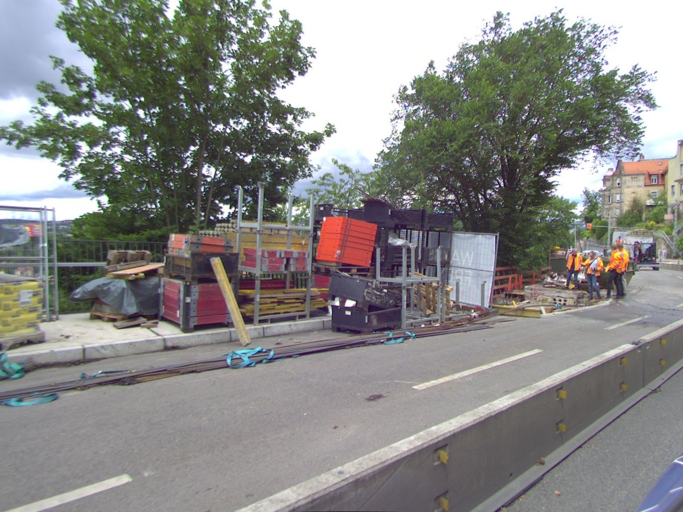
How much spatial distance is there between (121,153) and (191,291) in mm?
6595

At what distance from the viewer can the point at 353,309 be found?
773 cm

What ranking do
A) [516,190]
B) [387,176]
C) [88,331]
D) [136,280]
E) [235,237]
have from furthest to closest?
[387,176], [516,190], [235,237], [136,280], [88,331]

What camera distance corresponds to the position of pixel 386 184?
2421 cm

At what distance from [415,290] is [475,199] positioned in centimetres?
1163

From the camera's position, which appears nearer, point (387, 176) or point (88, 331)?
point (88, 331)

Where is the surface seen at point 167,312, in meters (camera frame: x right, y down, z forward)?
(-3.01, 0.95, 7.42)

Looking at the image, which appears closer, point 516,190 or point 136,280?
point 136,280

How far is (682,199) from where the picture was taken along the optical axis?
75.3m

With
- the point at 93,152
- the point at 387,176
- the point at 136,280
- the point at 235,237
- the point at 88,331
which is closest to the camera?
the point at 88,331

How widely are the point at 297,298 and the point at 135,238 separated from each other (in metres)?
4.24

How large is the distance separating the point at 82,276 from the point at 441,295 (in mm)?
7606

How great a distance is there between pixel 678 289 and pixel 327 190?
15.2m

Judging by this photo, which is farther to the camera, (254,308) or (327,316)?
(327,316)

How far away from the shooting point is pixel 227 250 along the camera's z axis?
7.22 meters

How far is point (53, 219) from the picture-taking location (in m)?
7.66

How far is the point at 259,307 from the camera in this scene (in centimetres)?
758

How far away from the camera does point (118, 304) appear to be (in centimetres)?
703

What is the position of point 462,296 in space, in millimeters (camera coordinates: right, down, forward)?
(3186, 1032, 11087)

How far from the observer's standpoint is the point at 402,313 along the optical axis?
331 inches

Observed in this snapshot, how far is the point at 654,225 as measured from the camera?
242 ft

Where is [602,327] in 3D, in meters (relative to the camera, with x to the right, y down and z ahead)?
(5.18, 1.37, 8.32)

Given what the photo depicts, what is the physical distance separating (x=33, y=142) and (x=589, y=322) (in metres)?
13.5
